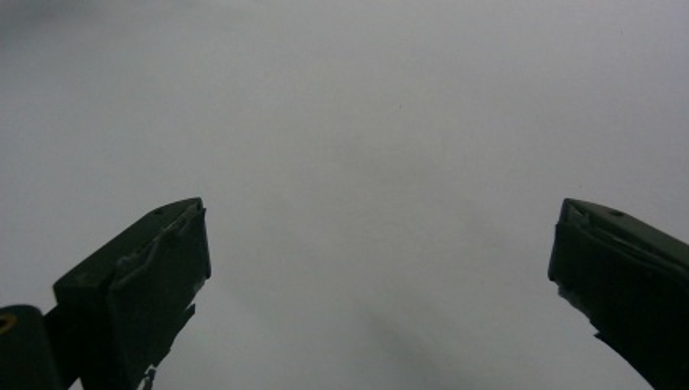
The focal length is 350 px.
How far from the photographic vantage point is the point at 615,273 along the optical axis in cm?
6.7

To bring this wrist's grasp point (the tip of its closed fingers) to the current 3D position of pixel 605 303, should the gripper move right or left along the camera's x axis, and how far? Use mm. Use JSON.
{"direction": "right", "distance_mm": 44}

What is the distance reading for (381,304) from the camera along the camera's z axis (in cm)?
16.3

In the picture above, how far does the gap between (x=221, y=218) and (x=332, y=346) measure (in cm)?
9.0

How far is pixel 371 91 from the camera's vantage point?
0.815 ft

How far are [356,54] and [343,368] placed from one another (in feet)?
0.726

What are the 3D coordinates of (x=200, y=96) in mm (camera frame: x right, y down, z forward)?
(-102, -70, 250)

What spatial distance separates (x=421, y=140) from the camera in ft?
0.723

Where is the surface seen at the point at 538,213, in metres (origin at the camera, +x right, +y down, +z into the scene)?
(0.104, 0.010, 0.188)

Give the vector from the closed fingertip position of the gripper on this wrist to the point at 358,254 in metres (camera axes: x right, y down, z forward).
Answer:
(-0.002, 0.023, 0.066)

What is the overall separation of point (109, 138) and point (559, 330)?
27.6 centimetres

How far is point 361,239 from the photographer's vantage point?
18.3cm

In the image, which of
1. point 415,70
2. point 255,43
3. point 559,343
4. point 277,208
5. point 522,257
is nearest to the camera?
point 559,343

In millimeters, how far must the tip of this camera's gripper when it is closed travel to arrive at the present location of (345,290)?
68

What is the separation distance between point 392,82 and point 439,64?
0.042 metres

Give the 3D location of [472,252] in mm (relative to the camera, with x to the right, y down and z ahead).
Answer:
(64, 29, 177)

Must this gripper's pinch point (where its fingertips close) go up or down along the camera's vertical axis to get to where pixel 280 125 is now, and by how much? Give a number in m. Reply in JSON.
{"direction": "up", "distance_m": 0.051}

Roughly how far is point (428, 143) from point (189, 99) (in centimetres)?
16.8

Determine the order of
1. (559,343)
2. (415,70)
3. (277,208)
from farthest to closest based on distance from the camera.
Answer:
1. (415,70)
2. (277,208)
3. (559,343)

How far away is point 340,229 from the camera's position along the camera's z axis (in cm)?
18.6

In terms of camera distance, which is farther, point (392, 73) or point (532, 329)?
point (392, 73)

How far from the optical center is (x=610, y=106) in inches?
9.17

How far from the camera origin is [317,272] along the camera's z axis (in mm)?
173

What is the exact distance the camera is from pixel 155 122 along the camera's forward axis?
0.236 metres

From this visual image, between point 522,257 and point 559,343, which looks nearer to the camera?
point 559,343

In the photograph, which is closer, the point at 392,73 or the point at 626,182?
the point at 626,182

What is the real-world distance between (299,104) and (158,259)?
0.187 metres
